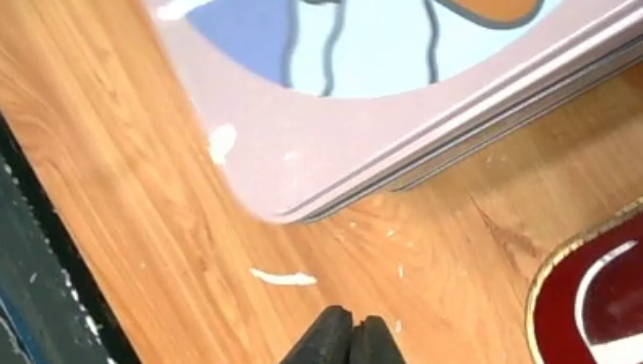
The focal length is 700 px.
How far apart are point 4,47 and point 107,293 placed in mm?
135

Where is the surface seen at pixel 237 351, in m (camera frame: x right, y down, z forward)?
(-0.036, 0.074, 0.302)

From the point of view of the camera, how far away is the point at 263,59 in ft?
0.63

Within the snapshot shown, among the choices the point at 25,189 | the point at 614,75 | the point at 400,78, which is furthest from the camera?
the point at 25,189

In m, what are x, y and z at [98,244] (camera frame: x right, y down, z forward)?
(-0.109, 0.031, 0.351)

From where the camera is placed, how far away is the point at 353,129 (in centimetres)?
17.5

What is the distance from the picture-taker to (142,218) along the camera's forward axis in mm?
326

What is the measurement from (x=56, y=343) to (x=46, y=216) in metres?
0.07

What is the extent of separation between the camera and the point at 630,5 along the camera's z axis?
13.1cm

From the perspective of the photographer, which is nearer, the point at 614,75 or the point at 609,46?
the point at 609,46

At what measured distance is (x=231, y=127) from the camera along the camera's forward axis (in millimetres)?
202

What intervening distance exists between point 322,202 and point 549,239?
7.5 cm

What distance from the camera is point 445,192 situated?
0.23m

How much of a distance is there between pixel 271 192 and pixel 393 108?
46mm

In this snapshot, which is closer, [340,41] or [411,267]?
[340,41]

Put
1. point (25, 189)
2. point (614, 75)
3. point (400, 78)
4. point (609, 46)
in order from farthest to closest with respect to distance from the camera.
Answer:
point (25, 189), point (614, 75), point (400, 78), point (609, 46)

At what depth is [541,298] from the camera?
0.19 m

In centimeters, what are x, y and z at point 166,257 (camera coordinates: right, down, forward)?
(-6.9, 3.5, 32.1)

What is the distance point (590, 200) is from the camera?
199 millimetres

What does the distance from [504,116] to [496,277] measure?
0.07m

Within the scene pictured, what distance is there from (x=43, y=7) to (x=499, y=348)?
0.26 m

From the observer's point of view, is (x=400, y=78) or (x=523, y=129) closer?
(x=400, y=78)

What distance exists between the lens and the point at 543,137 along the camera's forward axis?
0.675 feet
